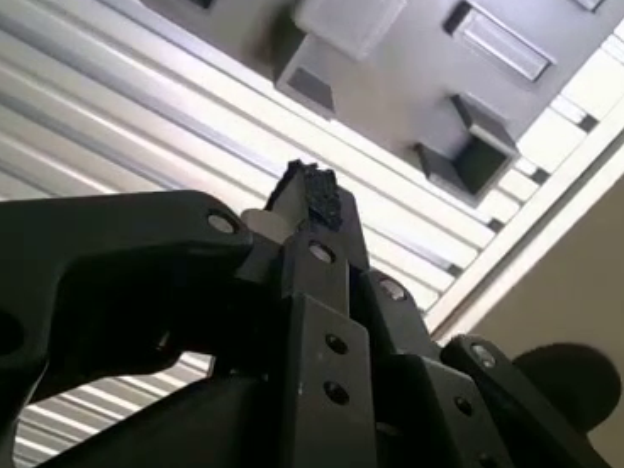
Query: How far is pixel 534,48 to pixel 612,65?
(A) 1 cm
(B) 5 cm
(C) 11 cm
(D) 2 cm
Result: (B) 5 cm
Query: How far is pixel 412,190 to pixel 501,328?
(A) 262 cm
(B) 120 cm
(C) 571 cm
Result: (B) 120 cm
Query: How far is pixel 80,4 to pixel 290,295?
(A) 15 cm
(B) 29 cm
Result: (B) 29 cm
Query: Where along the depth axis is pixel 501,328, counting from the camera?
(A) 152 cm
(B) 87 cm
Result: (A) 152 cm
